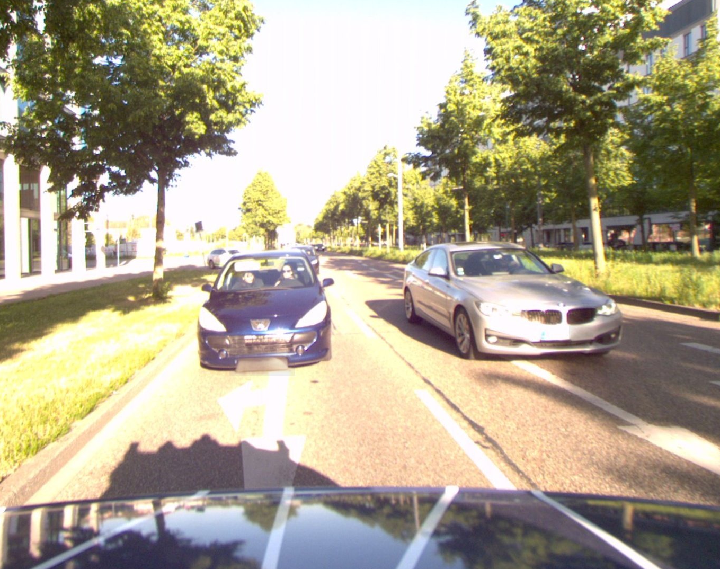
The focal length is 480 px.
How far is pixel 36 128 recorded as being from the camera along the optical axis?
10.4 metres

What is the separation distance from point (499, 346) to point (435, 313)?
1395 mm

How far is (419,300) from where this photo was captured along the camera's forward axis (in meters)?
8.55

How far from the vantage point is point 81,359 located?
644cm

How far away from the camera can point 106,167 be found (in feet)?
41.8

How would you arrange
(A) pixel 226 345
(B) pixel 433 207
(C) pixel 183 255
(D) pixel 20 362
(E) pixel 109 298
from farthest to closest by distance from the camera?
(B) pixel 433 207 > (C) pixel 183 255 > (E) pixel 109 298 > (D) pixel 20 362 > (A) pixel 226 345

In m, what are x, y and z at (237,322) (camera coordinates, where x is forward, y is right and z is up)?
(5.75, -1.53, -0.45)

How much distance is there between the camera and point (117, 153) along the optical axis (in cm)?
1202

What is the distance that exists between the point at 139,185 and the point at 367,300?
8131mm

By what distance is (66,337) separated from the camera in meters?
8.16

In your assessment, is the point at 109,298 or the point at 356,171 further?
the point at 356,171

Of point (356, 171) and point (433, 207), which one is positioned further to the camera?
point (433, 207)

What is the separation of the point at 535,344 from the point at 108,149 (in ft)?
35.6

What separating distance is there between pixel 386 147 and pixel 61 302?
114 feet

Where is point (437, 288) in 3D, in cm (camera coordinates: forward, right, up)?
(769, 111, -4)

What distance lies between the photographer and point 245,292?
7436mm

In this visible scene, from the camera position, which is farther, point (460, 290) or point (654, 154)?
point (654, 154)

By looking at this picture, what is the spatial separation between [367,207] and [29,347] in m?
47.2

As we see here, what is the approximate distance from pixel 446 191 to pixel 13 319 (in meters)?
49.3

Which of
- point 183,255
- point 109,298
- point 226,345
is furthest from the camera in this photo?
point 183,255

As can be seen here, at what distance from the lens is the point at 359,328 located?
31.1 feet

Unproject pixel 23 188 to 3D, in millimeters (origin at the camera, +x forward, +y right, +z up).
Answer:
(26167, -20551, 5754)

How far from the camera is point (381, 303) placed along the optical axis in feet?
43.0
